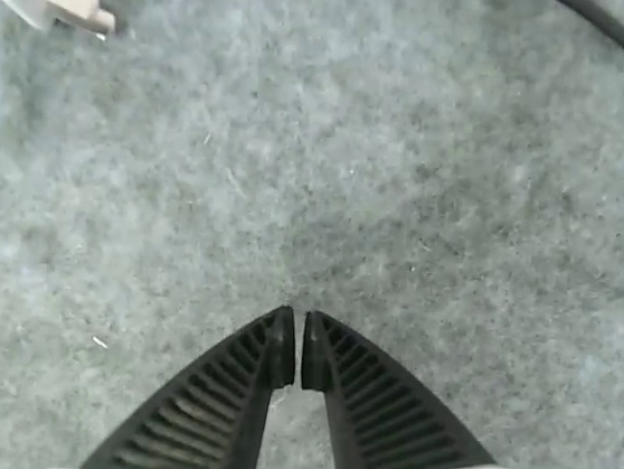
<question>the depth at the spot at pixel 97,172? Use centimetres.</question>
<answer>About 13.6 cm.</answer>
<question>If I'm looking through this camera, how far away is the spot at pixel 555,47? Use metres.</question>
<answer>The spot at pixel 555,47 sits about 0.142 m away.</answer>
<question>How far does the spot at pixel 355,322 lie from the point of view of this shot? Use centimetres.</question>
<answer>Around 14.3 cm.</answer>
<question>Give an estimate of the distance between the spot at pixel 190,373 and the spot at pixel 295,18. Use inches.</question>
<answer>~3.7 in</answer>
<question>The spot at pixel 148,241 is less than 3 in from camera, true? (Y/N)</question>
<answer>N.</answer>
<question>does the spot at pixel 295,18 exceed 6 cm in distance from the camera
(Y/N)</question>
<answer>Y.</answer>
